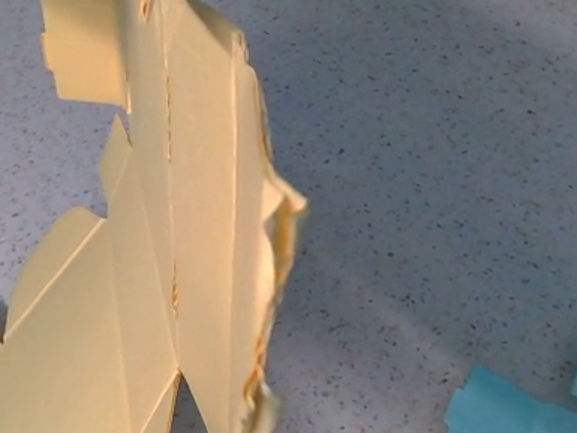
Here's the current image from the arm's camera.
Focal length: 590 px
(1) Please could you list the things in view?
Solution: There is a piece of pale yellow cardboard with flaps, a bright blue item at the lower right, and a speckled surface.
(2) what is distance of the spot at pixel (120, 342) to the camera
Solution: 22.8cm
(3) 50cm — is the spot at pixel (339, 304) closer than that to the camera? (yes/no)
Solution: Yes
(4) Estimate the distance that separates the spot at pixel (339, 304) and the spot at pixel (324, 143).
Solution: 11.5cm
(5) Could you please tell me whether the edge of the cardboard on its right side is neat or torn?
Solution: Torn and ragged
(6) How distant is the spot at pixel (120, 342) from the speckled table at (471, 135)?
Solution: 25.8cm
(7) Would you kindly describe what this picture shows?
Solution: A creased, torn piece of pale yellow cardboard is seen close up over a speckled grey-blue surface, with something bright blue in the lower right corner.
